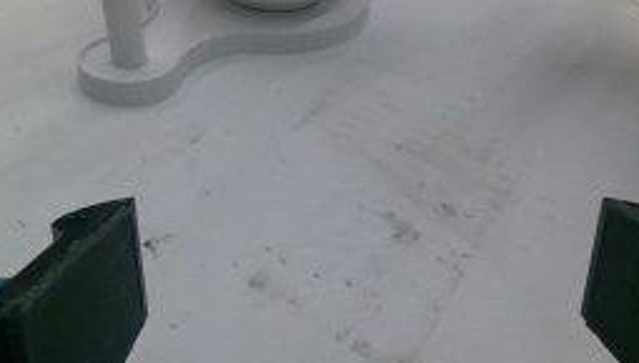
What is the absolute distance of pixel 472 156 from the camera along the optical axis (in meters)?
0.316

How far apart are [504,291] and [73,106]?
0.817 ft

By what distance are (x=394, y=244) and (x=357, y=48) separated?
189 millimetres

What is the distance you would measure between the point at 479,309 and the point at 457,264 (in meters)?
0.026

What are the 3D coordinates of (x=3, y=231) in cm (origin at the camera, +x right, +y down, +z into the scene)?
(-13.8, 2.2, 23.5)

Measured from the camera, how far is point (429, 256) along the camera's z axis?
0.254 meters

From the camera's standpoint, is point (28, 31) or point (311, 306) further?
point (28, 31)

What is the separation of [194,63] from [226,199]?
120 millimetres

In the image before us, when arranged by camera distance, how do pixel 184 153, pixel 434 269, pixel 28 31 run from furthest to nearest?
pixel 28 31, pixel 184 153, pixel 434 269

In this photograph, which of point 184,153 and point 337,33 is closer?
point 184,153

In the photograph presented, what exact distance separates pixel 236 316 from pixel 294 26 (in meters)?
0.232

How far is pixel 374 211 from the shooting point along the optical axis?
0.892ft

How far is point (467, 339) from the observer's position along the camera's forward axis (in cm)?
22.1

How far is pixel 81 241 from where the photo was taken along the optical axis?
7.8 cm

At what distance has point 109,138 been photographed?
11.40 inches

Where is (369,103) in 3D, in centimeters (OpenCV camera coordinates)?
(3.1, -4.8, 34.6)

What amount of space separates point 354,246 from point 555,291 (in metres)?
0.094

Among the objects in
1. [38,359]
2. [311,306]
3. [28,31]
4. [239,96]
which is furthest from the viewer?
[28,31]

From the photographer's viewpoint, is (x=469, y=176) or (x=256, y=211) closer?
(x=256, y=211)

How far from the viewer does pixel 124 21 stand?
305 mm

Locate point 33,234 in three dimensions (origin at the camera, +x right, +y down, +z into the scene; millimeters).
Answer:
(-125, 23, 235)

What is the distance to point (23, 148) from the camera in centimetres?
27.6

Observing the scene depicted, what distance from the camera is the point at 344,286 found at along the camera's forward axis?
0.234 m
